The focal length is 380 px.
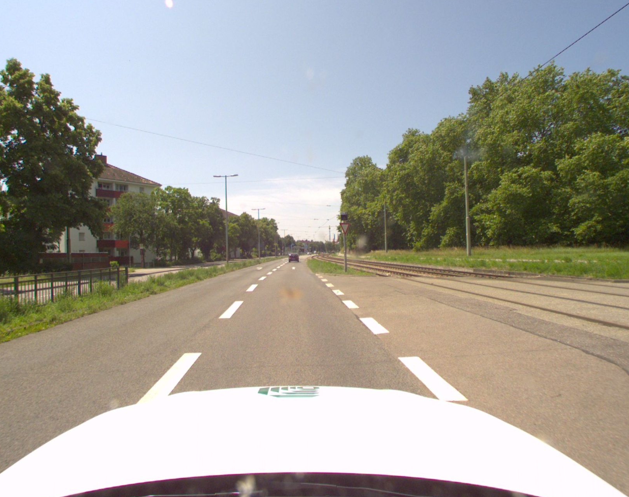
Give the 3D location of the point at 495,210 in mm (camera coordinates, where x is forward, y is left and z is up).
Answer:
(53134, -24194, 5151)

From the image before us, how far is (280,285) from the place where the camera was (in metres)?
17.3

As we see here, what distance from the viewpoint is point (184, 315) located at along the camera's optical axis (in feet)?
30.0

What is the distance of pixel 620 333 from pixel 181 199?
55.0 metres

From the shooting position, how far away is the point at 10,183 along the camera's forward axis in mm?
28861

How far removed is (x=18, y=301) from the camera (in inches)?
327

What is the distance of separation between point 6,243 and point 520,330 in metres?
31.6

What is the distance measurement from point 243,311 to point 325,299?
121 inches

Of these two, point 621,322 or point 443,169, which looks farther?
point 443,169

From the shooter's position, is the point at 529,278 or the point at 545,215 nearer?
the point at 529,278

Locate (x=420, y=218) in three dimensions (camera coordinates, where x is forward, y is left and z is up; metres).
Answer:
(59.72, -16.12, 4.52)

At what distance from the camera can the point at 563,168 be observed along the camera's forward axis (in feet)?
145

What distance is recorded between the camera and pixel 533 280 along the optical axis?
15.1m

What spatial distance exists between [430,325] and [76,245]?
199 ft

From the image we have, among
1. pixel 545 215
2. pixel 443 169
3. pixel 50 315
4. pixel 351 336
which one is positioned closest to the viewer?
pixel 351 336

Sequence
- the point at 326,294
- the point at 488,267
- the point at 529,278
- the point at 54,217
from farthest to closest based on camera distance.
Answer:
the point at 54,217 → the point at 488,267 → the point at 529,278 → the point at 326,294

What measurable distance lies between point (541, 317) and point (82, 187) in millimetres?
33562

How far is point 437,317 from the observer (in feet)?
26.1

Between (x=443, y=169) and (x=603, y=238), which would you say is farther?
(x=443, y=169)

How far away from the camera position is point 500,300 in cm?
994

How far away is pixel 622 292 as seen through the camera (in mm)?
10963

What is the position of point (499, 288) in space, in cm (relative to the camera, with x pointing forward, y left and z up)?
(1286, -595, -127)

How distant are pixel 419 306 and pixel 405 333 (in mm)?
2972
